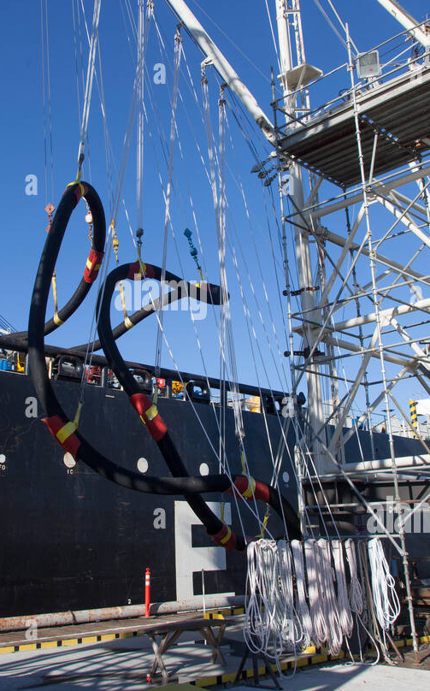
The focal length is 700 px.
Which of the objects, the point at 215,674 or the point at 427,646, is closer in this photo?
the point at 215,674

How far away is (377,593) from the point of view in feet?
38.7

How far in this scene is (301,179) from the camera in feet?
56.0

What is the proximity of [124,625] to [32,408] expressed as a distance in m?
5.15

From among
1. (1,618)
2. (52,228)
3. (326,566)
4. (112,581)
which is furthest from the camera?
(112,581)

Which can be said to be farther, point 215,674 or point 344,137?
point 344,137

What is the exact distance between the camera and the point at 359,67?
14.8m

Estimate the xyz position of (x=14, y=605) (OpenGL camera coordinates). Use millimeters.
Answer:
(-4036, -5230, -13972)

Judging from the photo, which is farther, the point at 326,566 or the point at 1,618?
the point at 1,618

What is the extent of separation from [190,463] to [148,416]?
30.1 feet

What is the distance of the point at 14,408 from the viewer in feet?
48.6

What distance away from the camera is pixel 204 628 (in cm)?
1070

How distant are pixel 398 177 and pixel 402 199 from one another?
520 millimetres

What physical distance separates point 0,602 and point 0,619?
32cm

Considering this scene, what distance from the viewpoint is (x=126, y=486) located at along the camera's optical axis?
9342mm

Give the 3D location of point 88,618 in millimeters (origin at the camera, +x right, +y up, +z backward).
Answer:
(-2810, -6044, -15473)

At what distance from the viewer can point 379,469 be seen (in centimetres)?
1490

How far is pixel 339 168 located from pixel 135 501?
942 centimetres

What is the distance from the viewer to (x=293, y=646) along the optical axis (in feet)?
36.3

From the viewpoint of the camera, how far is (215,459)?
20558 mm

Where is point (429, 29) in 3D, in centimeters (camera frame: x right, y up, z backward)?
(540, 800, -1819)

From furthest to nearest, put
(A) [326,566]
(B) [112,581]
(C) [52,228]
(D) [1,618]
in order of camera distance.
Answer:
(B) [112,581] → (D) [1,618] → (A) [326,566] → (C) [52,228]

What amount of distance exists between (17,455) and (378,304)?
8.03m
